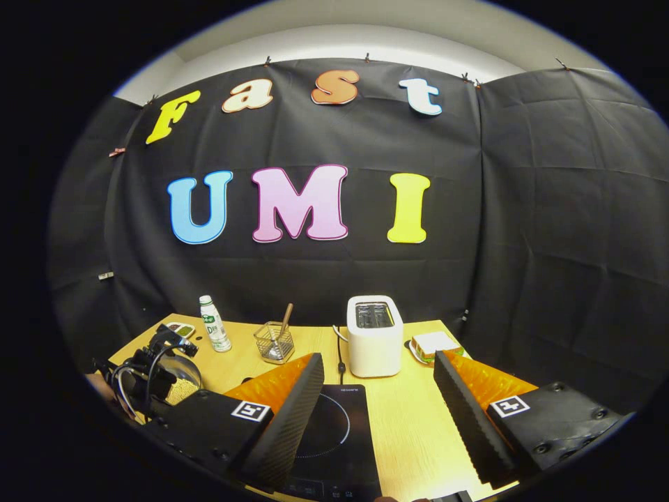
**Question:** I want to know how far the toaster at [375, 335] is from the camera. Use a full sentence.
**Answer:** Seen from the camera, the toaster at [375, 335] lies at a depth of 17.7 inches.

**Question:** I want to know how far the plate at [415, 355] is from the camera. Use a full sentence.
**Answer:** Seen from the camera, the plate at [415, 355] lies at a depth of 20.9 inches.

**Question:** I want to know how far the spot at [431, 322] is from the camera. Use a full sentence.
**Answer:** Seen from the camera, the spot at [431, 322] lies at a depth of 28.5 inches.

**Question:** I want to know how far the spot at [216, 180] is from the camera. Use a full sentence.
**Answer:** Seen from the camera, the spot at [216, 180] lies at a depth of 32.2 inches.

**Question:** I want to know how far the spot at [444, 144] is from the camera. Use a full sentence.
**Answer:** Seen from the camera, the spot at [444, 144] lies at a depth of 32.6 inches.

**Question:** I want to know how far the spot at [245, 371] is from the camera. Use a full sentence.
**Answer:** Seen from the camera, the spot at [245, 371] lies at a depth of 20.2 inches.

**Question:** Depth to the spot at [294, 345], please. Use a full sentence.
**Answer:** The distance between the camera and the spot at [294, 345] comes out to 26.3 inches.

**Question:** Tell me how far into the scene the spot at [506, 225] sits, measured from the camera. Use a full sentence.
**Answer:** The scene depth at the spot at [506, 225] is 29.0 inches.

